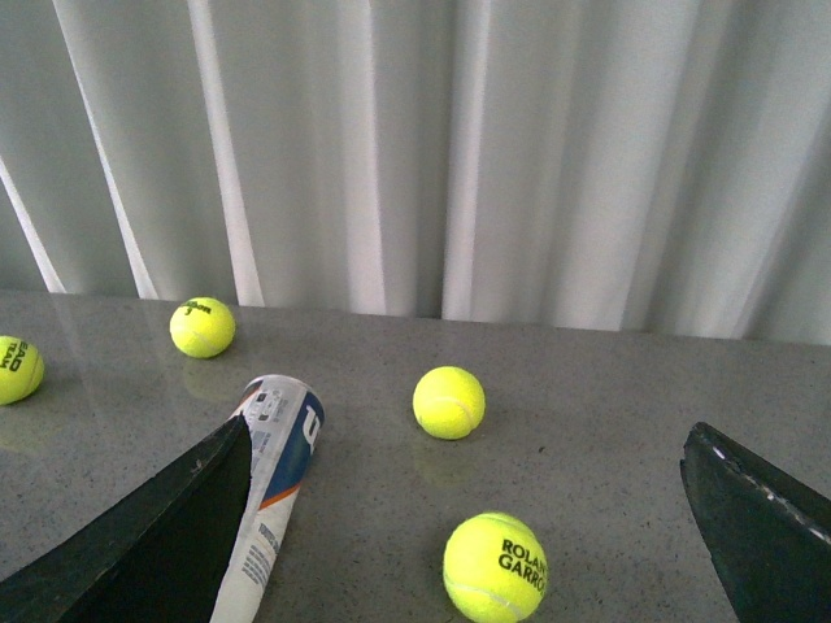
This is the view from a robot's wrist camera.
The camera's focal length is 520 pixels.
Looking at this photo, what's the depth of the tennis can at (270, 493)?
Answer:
The camera is 36.4 centimetres from the tennis can at (270, 493).
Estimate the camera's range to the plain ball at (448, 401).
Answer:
Its depth is about 45.5 centimetres.
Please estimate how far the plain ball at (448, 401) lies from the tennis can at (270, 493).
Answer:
I get 16.7 centimetres.
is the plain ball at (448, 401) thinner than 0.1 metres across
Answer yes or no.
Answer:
Yes
